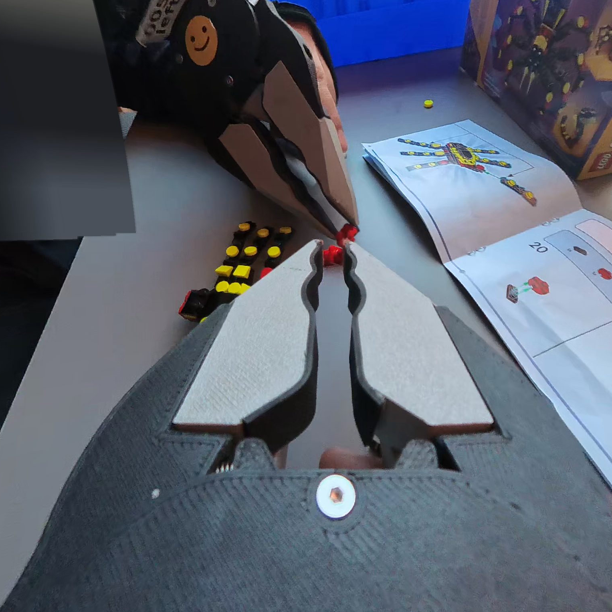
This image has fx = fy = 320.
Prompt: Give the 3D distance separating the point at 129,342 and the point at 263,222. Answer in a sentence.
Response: The point at 263,222 lies at a distance from the point at 129,342 of about 121 mm.

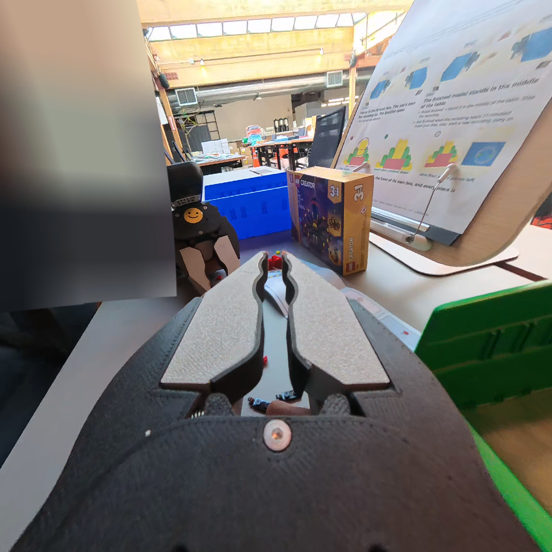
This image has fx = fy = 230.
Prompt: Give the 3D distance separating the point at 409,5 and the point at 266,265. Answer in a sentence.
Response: The point at 266,265 lies at a distance from the point at 409,5 of about 7549 mm.

